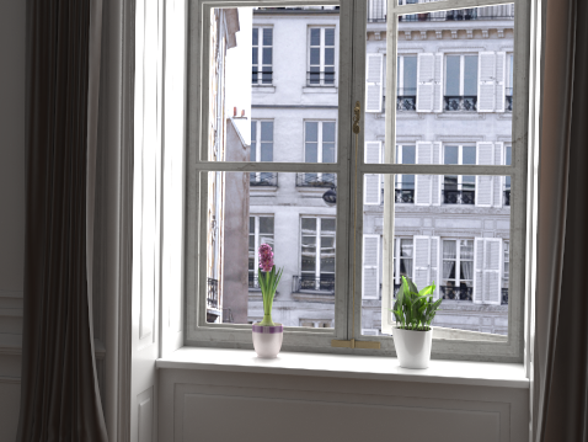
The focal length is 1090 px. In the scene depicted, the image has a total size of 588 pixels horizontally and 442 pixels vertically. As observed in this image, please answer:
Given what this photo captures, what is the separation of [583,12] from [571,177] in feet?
1.82

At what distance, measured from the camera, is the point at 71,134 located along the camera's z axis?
4.06m

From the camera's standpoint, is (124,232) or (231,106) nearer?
(124,232)

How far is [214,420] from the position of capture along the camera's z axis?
4.44 meters

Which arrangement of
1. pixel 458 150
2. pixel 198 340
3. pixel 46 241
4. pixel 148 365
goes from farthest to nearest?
pixel 458 150 → pixel 198 340 → pixel 148 365 → pixel 46 241

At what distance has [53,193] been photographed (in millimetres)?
4059

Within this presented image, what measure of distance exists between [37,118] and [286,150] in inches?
142

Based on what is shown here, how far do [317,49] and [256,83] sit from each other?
0.48 meters

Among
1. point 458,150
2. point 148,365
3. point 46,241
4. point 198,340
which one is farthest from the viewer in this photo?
point 458,150

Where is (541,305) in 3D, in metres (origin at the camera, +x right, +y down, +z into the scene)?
(0.84, 0.29, 3.75)

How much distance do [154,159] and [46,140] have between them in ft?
1.55

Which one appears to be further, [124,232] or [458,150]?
[458,150]

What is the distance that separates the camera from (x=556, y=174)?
3.71 meters

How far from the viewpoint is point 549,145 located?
3717 millimetres

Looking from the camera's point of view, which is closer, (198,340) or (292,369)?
(292,369)

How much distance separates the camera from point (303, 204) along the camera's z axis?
7.55 m

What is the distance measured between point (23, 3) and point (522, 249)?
2230 millimetres

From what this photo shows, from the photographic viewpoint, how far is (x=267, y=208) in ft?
24.8

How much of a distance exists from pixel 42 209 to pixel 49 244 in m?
0.13

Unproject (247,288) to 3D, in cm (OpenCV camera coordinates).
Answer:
(-32, 47, 758)

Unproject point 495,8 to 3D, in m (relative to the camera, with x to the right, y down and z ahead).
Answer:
(1.34, -1.42, 7.29)

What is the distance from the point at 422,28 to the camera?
7402 millimetres

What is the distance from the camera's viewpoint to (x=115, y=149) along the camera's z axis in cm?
405
